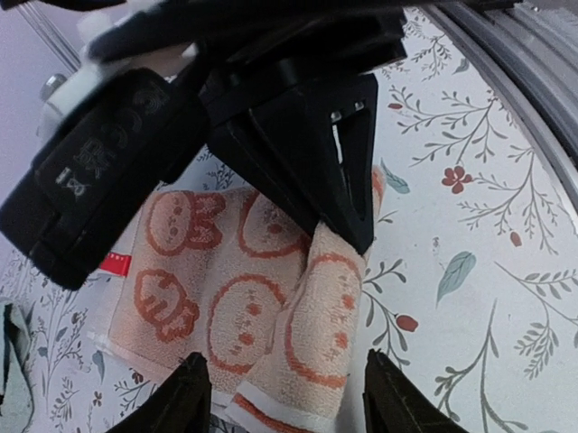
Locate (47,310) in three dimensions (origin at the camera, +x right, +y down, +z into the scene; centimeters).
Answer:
(-25.5, 10.6, 24.9)

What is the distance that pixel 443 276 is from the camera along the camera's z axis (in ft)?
0.434

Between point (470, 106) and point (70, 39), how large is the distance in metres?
0.809

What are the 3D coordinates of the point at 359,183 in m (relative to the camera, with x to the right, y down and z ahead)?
(0.032, -0.012, 0.132)

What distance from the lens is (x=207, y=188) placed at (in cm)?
23.9

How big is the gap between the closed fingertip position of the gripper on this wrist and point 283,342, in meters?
0.014

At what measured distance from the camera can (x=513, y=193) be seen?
0.448 ft

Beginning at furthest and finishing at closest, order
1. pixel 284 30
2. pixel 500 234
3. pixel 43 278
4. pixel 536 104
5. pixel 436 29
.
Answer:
pixel 43 278 > pixel 436 29 > pixel 536 104 > pixel 500 234 > pixel 284 30

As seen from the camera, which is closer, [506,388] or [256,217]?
[506,388]

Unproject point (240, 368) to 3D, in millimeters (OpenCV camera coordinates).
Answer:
(-21, 73, 129)

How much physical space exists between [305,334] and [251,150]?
0.229 feet

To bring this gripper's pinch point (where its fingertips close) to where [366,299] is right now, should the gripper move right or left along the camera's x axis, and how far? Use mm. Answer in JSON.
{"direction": "right", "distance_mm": 39}

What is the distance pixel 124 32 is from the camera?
4.5cm

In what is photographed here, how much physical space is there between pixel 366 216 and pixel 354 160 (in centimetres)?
2.6

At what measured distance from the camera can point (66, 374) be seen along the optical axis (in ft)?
0.624

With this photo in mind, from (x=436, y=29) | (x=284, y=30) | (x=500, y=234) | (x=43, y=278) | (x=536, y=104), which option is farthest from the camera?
(x=43, y=278)

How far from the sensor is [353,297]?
0.111 meters

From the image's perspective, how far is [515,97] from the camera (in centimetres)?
16.9

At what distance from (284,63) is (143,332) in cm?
16.8

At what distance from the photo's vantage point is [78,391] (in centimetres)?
17.6

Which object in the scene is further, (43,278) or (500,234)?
(43,278)

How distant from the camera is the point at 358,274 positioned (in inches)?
4.63

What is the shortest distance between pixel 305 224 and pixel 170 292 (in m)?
0.101

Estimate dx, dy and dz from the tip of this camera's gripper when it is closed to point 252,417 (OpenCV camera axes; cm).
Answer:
(-1.3, 2.4, 0.3)

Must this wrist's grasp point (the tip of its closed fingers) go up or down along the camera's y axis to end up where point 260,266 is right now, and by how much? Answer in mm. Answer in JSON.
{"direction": "up", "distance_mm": 23}

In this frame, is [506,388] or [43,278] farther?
[43,278]

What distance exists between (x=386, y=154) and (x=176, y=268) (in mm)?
151
